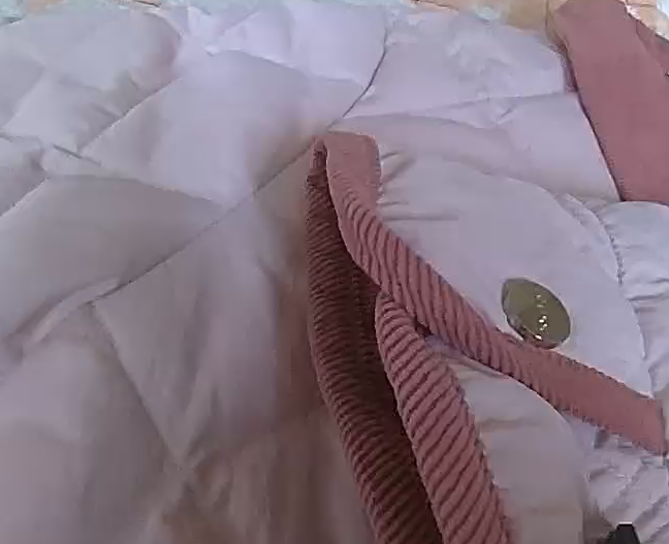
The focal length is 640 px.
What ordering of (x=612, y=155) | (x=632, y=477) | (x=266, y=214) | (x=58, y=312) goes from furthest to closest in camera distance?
(x=612, y=155)
(x=266, y=214)
(x=58, y=312)
(x=632, y=477)

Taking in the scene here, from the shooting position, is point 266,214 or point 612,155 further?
point 612,155

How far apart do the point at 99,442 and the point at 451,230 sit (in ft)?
0.263

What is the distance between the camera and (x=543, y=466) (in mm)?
92

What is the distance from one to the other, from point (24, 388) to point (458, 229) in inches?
3.70

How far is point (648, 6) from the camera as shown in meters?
0.429

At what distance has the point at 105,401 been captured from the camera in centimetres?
12.1

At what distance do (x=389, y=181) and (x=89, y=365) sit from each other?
7.3 cm

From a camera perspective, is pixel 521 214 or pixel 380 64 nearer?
pixel 521 214

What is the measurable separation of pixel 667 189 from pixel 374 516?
18.8 centimetres

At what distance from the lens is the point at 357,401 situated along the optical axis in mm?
108

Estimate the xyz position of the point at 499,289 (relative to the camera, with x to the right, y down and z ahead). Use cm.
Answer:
(3.0, 0.3, 11.5)

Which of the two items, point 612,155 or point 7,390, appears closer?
point 7,390

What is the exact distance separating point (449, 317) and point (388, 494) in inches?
1.22

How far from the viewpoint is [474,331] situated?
10.4 centimetres

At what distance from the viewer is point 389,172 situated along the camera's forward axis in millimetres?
135

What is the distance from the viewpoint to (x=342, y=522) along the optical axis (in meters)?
0.117

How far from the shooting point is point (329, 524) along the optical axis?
0.116 meters

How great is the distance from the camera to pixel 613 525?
9.8cm

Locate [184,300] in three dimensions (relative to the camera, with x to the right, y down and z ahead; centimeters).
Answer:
(-3.4, 0.5, 14.0)

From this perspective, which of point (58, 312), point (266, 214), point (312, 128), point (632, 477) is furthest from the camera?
point (312, 128)

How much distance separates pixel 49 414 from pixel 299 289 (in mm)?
64

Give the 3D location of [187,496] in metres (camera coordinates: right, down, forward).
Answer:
(-0.030, 0.040, 0.114)
